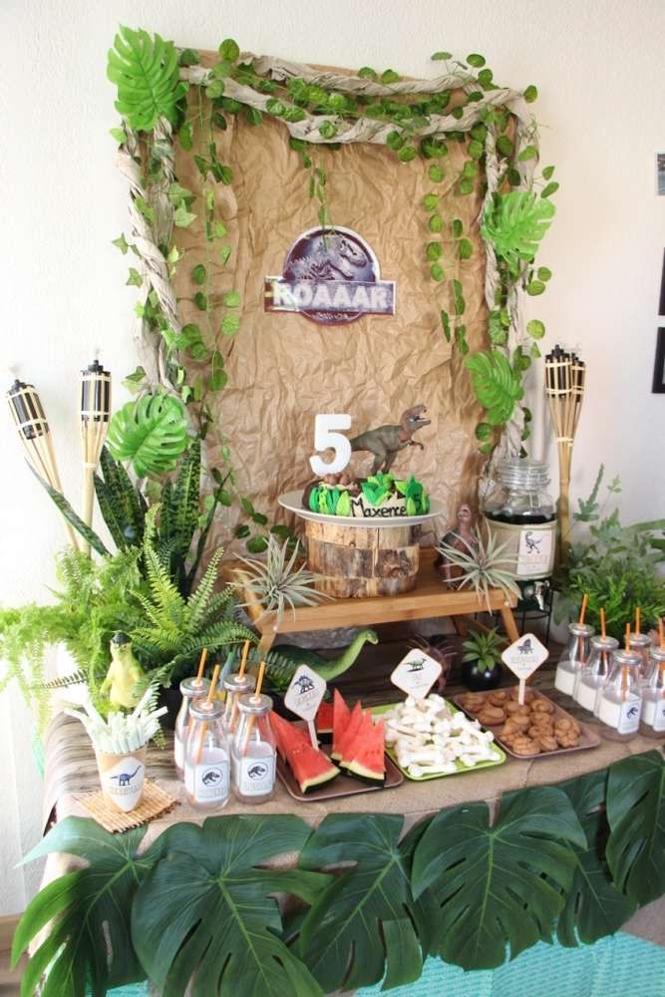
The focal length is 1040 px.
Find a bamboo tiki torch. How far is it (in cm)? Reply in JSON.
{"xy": [565, 427], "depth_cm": 201.8}
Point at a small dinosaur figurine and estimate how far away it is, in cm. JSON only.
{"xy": [315, 661], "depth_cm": 176.3}
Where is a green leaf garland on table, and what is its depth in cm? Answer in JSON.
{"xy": [498, 874], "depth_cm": 152.0}
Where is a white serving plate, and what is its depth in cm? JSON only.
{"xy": [353, 521], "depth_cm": 167.6}
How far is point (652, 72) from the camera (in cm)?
206.0
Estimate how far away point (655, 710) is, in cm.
171.2
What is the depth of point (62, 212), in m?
1.735
